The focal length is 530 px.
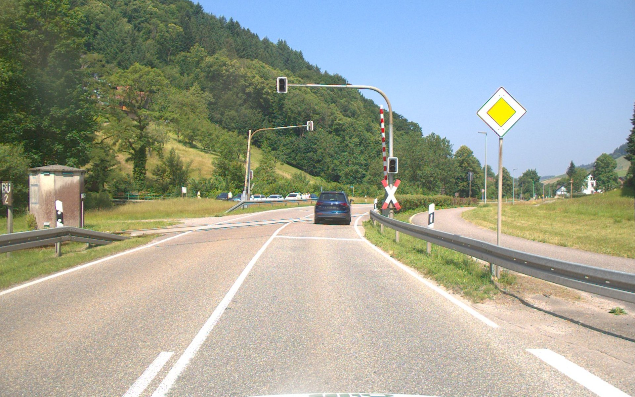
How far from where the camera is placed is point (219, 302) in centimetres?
749

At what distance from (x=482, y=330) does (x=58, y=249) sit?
1043 centimetres

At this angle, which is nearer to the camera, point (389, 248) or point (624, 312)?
point (624, 312)

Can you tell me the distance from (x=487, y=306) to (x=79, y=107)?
4297 cm

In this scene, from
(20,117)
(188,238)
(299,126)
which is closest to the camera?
(188,238)

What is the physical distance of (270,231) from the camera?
2151 cm

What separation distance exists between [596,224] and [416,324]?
1483 centimetres

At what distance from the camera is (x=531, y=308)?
7.39 m

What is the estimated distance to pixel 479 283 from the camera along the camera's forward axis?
8.70 metres

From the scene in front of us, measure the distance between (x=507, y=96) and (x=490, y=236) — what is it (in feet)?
30.9

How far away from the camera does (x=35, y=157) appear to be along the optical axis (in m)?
40.9

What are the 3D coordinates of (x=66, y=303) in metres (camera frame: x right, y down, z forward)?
(-3.45, 1.39, 7.18)

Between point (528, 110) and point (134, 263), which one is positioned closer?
point (528, 110)

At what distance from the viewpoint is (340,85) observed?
22789 millimetres

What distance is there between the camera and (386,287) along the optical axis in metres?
9.12

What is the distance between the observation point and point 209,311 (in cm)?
699

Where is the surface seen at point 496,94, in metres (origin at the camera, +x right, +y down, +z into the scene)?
(2.94, -1.62, 9.01)

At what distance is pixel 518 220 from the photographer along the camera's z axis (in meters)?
22.8

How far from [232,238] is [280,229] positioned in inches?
198

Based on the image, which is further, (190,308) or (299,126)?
(299,126)

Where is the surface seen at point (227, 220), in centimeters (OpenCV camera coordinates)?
(-496, 127, 2792)

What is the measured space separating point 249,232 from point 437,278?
1141 cm

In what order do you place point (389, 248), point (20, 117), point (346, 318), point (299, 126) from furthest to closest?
point (20, 117) → point (299, 126) → point (389, 248) → point (346, 318)
